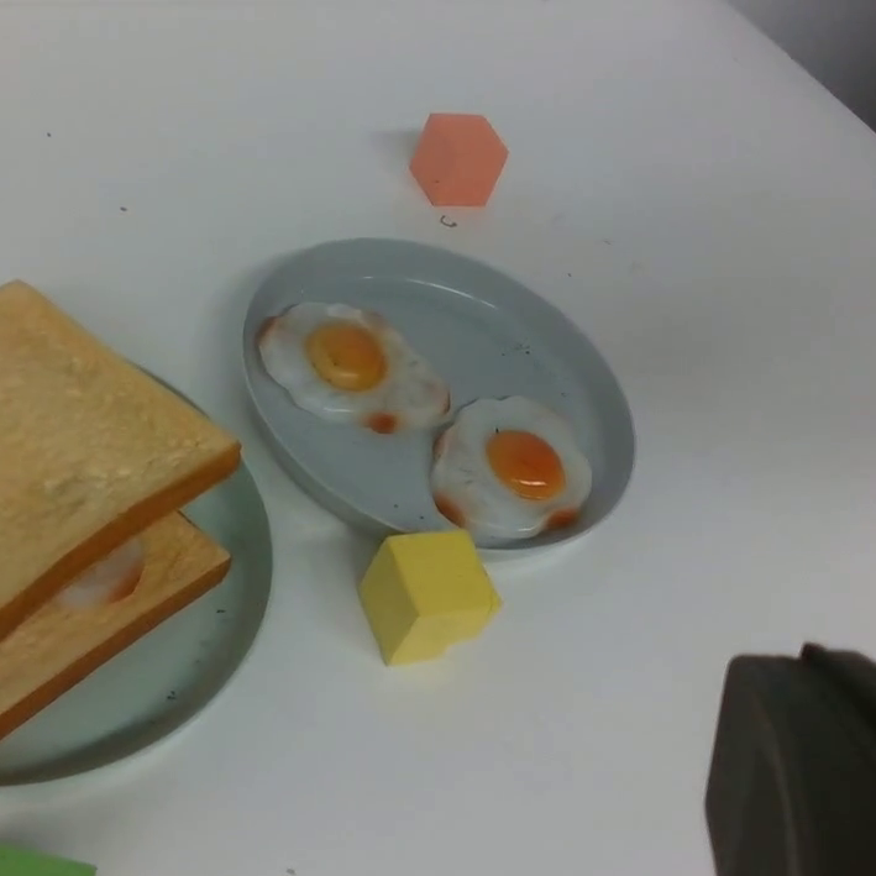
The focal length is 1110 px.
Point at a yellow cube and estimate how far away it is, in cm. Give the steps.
Pixel: (426, 594)
Endpoints: (366, 616), (484, 567)
Apparent span = sqrt((484 - 366)^2 + (616 - 567)^2) = 128 px
Physical span ≈ 4.7 cm
Depth = focal length * physical span / apparent span = 1110 * 4.7 / 128 = 40.8 cm
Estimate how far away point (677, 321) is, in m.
0.626
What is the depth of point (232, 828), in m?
0.352
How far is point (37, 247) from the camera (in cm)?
49.2
